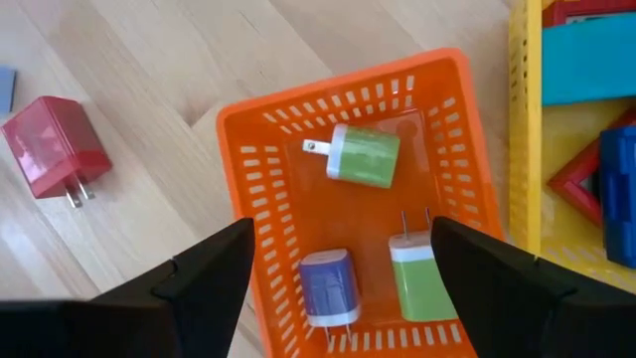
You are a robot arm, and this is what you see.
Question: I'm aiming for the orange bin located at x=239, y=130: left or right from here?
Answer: left

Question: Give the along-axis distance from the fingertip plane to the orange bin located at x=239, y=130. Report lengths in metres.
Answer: around 0.063 metres

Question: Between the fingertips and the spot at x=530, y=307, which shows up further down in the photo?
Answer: the spot at x=530, y=307

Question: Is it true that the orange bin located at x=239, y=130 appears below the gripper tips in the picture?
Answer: no

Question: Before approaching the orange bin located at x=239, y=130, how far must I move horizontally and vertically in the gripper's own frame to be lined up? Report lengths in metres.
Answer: left: 0.049 metres and up: 0.021 metres

